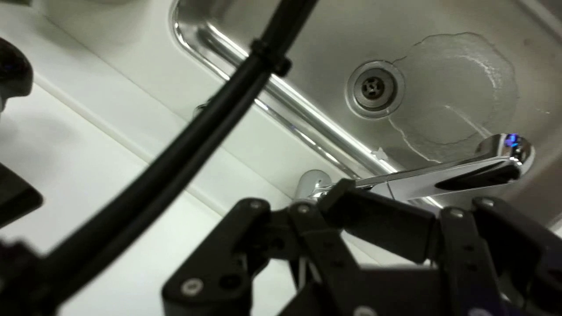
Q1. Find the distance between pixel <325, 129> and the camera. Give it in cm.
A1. 64.5 cm.

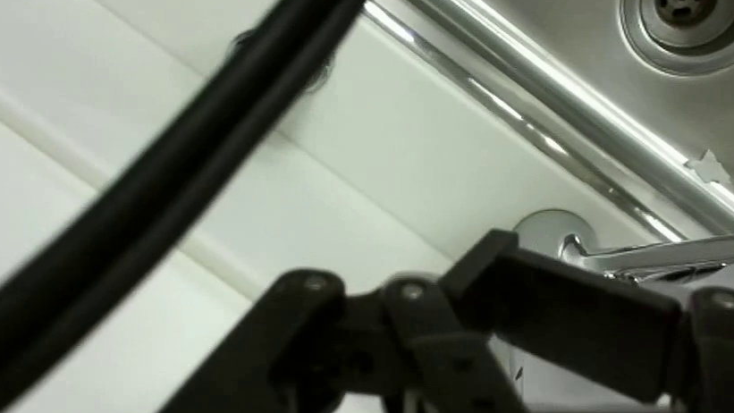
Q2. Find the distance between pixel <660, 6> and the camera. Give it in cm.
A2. 51.4 cm.

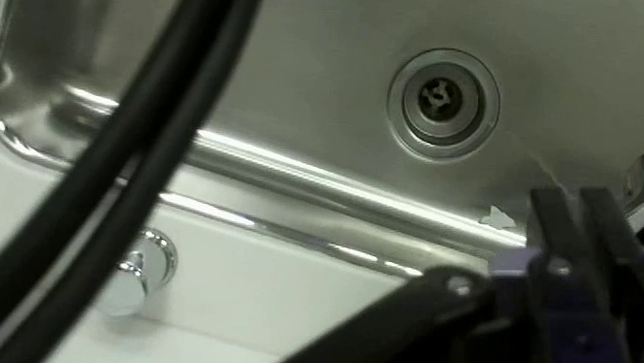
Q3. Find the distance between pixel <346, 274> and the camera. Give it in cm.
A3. 60.9 cm.

